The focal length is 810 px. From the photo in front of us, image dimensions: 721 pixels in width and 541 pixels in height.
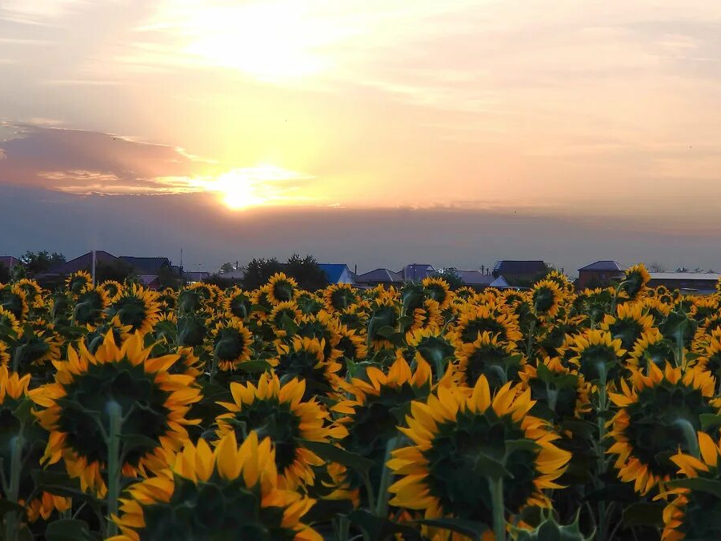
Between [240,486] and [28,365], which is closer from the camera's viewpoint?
[240,486]

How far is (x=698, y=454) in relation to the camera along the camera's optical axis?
8.44 ft

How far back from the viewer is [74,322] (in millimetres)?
9030

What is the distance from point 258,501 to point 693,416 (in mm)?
2159

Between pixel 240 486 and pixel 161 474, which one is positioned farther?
pixel 161 474

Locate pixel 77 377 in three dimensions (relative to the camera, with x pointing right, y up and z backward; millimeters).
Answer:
(-878, -332, -2553)

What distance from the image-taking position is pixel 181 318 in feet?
26.6

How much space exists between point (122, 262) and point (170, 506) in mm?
40815

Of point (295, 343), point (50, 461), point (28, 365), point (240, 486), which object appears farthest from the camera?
point (28, 365)

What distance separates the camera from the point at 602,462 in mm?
4577

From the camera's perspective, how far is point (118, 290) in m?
12.8

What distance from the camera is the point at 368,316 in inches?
375

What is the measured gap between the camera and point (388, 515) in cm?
248

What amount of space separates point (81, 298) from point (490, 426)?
884cm

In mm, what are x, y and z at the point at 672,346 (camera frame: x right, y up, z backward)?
(2231, -541, -5680)

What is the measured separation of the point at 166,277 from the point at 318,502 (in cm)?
3569

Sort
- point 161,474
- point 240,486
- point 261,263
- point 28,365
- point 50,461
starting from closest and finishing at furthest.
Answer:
point 240,486 → point 161,474 → point 50,461 → point 28,365 → point 261,263

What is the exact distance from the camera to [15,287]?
1191cm

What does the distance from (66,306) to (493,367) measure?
9411mm

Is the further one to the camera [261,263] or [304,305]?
[261,263]

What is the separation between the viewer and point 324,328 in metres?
6.48

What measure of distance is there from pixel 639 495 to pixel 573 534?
205 centimetres

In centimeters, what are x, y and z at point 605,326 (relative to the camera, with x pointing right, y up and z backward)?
(219, -51, -715)
